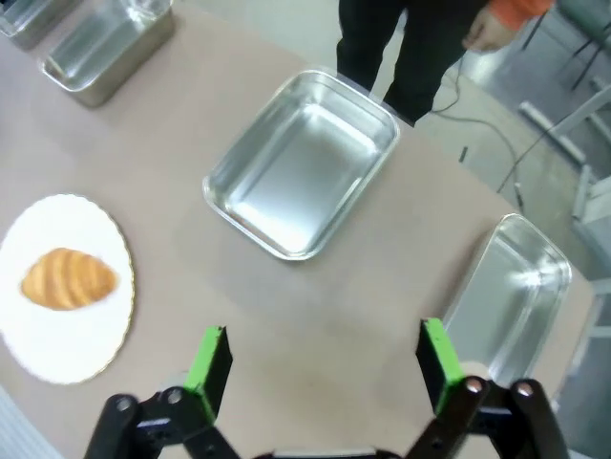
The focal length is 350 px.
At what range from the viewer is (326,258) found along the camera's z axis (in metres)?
0.36

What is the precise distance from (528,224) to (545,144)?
1.50 meters

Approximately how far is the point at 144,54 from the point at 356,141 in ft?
0.99

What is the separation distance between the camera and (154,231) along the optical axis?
0.35 meters

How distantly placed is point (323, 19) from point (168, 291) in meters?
1.66

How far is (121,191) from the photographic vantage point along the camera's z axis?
1.177 feet

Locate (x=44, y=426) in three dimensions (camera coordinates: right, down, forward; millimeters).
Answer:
(-334, 242, 298)

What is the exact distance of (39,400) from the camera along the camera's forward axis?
1.000 ft

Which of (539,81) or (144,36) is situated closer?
(144,36)

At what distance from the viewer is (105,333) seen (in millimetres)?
318

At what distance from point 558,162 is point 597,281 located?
24.81 inches

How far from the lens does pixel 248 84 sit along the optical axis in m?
0.39

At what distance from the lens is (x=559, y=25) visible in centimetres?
160.0

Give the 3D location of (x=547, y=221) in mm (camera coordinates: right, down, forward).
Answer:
(1104, -69, 1309)

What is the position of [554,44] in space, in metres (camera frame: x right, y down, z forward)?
(1.590, -1.229, 1.544)

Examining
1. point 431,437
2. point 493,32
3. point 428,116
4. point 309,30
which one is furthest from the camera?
point 309,30

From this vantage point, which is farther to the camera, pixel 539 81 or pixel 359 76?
pixel 539 81

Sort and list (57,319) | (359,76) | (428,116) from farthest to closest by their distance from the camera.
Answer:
(428,116), (359,76), (57,319)

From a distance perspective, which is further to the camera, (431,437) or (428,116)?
(428,116)

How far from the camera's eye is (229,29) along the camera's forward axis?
40.6 cm

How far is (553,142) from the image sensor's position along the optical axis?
1394mm

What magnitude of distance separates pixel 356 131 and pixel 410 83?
625 mm

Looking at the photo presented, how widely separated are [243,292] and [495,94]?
1.65 m
